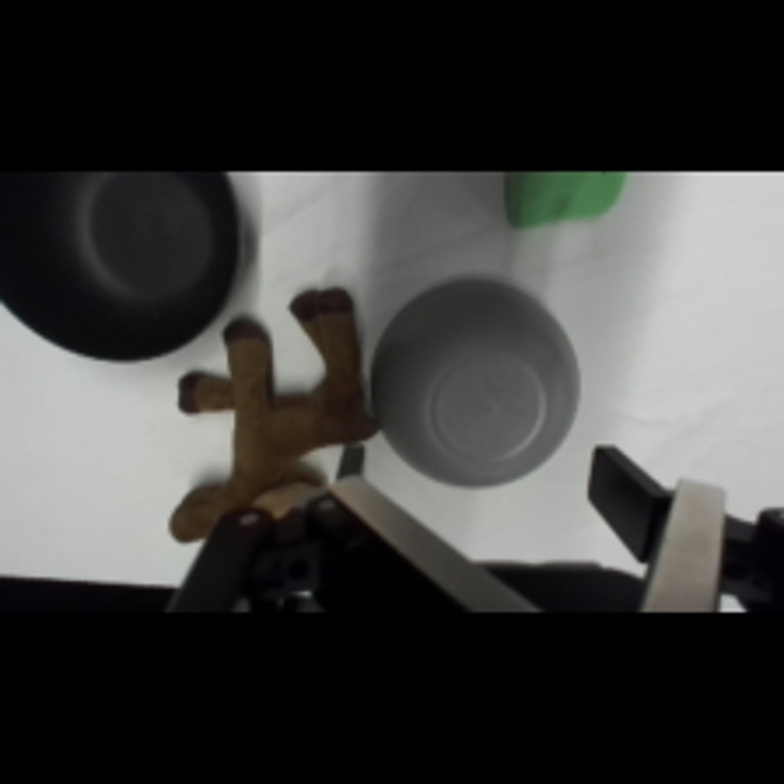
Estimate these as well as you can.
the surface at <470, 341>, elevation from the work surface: 57 mm
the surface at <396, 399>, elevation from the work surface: 45 mm
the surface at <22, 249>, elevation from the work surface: 29 mm
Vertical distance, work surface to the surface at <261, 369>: 30 mm
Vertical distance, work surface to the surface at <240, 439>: 49 mm
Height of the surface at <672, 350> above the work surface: 0 mm
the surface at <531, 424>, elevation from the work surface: 61 mm
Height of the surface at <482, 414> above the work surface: 62 mm
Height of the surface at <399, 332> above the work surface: 21 mm
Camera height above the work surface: 355 mm
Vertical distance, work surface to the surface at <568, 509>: 0 mm
